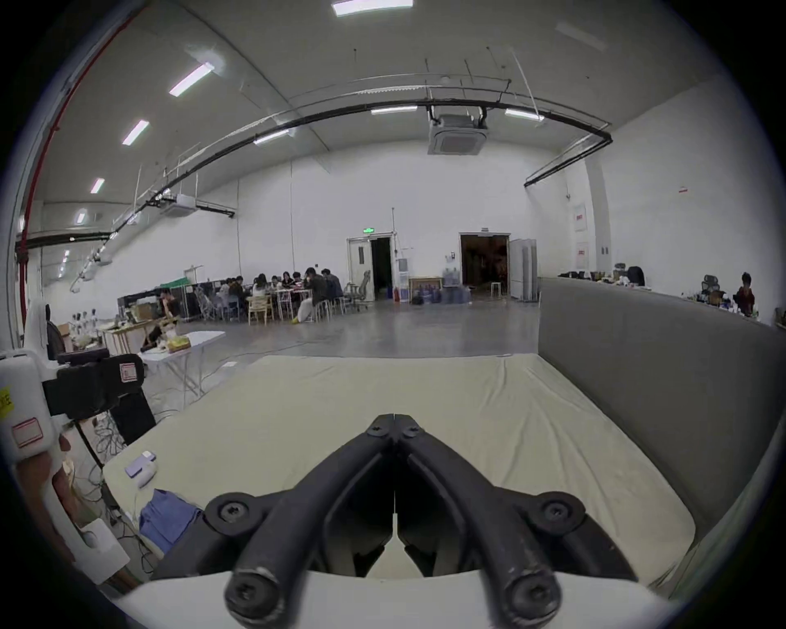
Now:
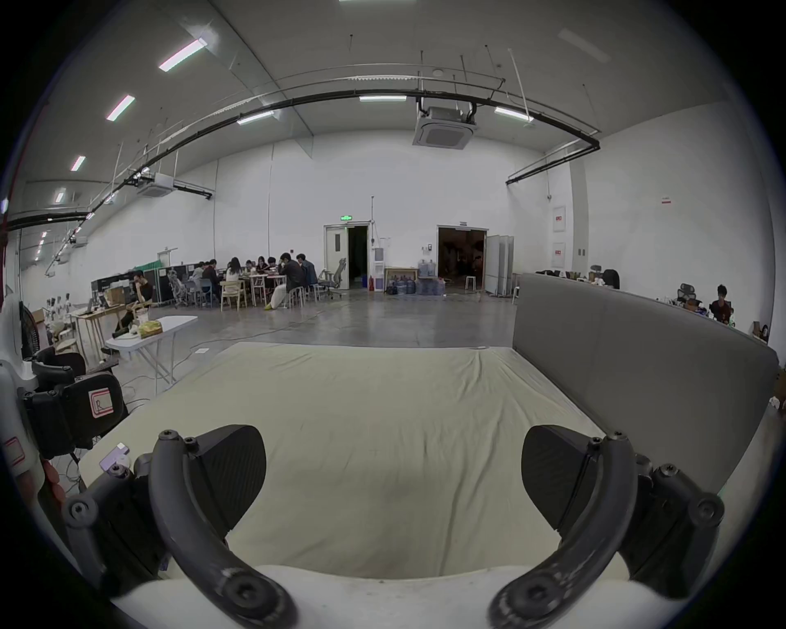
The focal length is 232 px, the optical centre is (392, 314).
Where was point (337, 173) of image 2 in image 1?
[356, 186]
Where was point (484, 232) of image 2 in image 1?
[506, 237]
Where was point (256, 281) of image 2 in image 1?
[282, 296]
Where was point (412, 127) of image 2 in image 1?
[425, 137]
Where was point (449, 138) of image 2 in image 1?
[463, 144]
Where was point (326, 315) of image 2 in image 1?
[352, 326]
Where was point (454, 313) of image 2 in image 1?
[480, 321]
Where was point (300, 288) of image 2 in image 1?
[326, 302]
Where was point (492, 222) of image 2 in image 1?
[513, 226]
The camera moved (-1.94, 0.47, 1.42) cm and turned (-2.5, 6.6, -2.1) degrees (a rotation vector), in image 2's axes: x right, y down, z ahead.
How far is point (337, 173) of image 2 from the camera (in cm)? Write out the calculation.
Match in image 1: (356, 186)
Lens distortion: too large to triangulate
Depth ~ 627.2 cm
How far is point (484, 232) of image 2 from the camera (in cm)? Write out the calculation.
Match in image 1: (506, 237)
Lens distortion: too large to triangulate
Depth ~ 687.8 cm
